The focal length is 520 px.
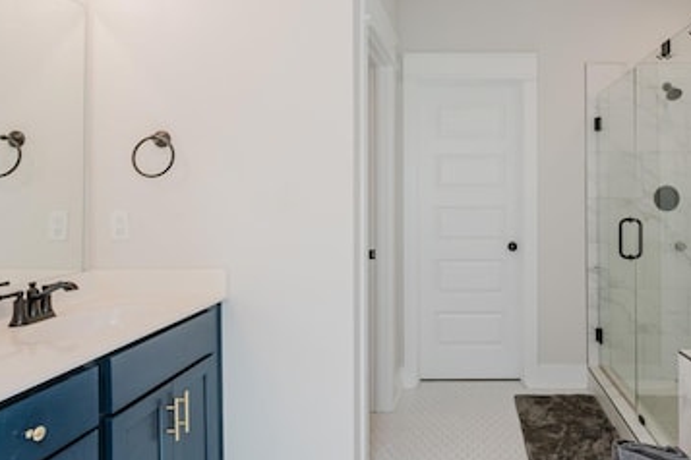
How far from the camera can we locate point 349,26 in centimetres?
200

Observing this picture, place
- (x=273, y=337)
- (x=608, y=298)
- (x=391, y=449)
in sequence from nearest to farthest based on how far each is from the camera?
(x=273, y=337)
(x=391, y=449)
(x=608, y=298)

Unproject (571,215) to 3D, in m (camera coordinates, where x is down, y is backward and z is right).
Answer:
(-0.10, -3.20, 1.48)

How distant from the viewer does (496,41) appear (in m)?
3.24

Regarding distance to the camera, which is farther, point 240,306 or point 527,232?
point 527,232

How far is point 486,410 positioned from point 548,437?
44 cm

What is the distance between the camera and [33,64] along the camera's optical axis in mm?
1987

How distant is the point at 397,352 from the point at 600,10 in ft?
8.42

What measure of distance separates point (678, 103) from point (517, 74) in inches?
42.3

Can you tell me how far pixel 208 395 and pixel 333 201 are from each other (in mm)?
844

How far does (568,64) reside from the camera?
3170 millimetres

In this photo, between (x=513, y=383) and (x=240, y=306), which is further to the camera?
(x=513, y=383)

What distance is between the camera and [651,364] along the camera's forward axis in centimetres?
242

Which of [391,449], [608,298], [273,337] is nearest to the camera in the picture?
[273,337]

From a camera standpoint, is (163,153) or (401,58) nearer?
(163,153)

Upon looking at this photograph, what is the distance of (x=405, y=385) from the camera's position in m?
3.41

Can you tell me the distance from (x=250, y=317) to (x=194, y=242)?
37 centimetres

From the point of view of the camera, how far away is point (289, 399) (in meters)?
2.11

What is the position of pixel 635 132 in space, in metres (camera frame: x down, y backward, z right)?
(-0.55, -2.71, 1.65)

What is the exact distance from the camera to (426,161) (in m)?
3.44

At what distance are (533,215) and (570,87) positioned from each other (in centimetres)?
87

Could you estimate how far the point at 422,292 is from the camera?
11.5ft

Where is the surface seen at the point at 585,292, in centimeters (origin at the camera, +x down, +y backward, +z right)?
(41, -320, 156)
